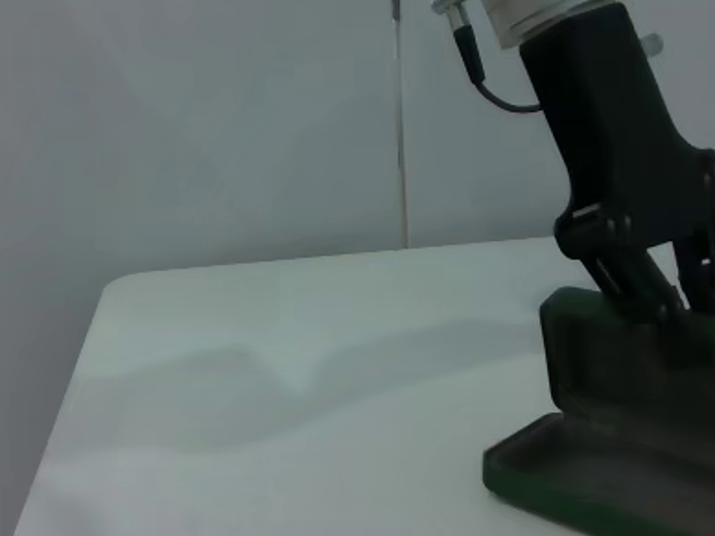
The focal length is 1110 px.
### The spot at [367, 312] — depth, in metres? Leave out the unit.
0.695

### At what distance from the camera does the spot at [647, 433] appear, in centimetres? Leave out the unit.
51.8

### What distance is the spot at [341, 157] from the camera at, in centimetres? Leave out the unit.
79.0

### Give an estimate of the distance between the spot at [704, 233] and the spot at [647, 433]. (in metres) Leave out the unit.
0.099

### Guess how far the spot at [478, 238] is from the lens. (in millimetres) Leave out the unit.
826

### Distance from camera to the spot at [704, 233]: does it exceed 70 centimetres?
no

